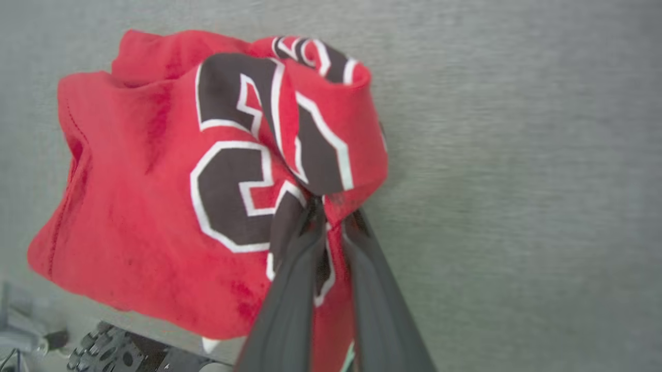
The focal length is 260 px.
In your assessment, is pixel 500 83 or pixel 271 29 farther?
pixel 271 29

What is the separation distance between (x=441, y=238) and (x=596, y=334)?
0.080 meters

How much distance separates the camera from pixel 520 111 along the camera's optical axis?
0.116 m

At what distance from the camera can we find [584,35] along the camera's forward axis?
0.110 meters

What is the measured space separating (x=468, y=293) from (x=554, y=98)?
0.100 meters

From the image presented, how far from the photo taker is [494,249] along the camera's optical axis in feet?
0.387

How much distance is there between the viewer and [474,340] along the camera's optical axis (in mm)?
120

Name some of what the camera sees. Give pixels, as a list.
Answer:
- garment (154,196)

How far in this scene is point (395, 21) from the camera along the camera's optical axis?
131mm

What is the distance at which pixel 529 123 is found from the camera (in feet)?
0.377

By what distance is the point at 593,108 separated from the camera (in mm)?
109

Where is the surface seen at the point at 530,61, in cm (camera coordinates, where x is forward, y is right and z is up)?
(11.5, 9.5, 5.7)

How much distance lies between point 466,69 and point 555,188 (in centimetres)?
6.9

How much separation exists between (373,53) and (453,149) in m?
0.064

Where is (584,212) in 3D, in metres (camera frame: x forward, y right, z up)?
(0.109, 0.114, -0.013)

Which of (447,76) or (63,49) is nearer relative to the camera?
(447,76)

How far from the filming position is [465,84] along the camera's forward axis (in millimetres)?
122
